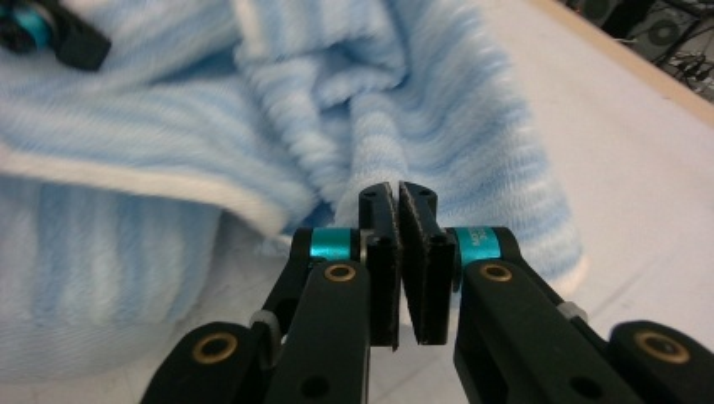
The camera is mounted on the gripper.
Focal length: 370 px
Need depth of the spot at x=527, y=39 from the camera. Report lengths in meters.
0.288 meters
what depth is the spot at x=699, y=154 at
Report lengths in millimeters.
229 millimeters
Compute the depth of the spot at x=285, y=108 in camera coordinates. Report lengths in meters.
0.144 meters
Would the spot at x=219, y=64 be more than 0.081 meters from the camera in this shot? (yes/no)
yes
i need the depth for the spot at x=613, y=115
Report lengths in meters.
0.242 meters
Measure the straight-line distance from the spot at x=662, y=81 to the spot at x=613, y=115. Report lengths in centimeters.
9.8 centimeters
